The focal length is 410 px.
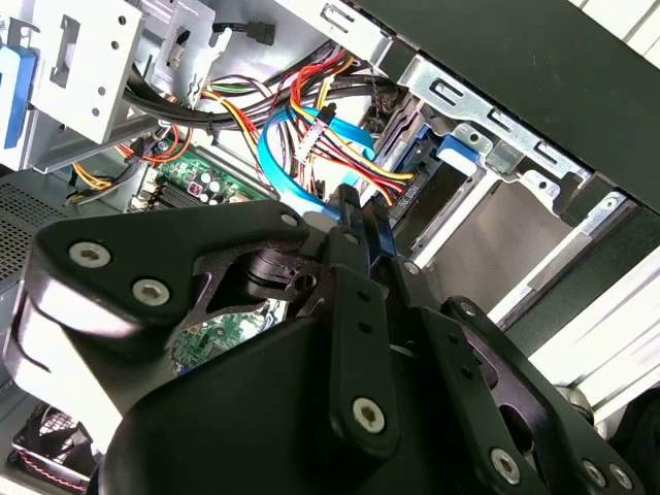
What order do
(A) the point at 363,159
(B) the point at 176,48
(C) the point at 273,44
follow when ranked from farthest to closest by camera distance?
(C) the point at 273,44 → (B) the point at 176,48 → (A) the point at 363,159

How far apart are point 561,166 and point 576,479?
0.374 feet

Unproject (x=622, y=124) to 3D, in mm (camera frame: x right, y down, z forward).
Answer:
(102, -42, 140)

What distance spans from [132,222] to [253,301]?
4.3cm

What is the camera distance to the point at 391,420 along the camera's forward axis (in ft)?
0.217

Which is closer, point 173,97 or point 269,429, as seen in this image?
point 269,429

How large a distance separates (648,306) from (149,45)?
0.467m

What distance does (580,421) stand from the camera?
0.308ft

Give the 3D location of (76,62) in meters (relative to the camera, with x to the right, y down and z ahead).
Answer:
(-0.102, -0.074, 0.164)

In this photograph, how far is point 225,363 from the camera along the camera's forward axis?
0.072 meters

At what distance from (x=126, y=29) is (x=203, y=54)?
103 mm

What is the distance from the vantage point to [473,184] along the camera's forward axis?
178 mm

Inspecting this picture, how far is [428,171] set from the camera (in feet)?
0.573

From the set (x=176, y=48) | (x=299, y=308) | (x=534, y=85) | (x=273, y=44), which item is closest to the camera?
(x=299, y=308)

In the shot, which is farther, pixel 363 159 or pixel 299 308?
pixel 363 159

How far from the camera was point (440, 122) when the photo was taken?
17.1cm

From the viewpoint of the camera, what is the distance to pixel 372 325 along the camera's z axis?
0.087 m

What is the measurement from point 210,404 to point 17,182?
1.205ft

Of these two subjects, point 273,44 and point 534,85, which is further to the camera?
point 273,44

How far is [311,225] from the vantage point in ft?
0.415

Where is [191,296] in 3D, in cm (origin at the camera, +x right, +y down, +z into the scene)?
(-2.5, 0.9, 7.4)

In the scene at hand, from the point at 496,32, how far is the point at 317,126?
0.070 meters

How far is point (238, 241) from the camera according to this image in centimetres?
9.6
